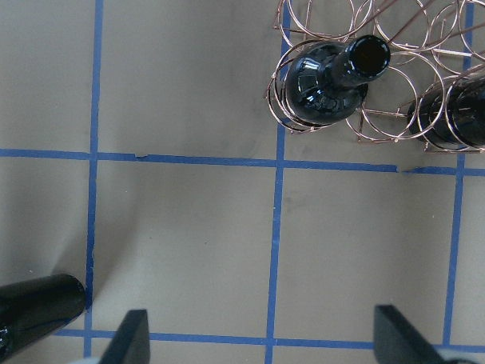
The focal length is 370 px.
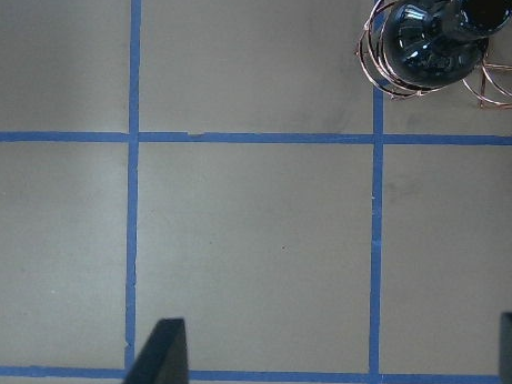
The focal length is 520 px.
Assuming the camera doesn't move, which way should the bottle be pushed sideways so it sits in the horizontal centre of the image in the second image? Left
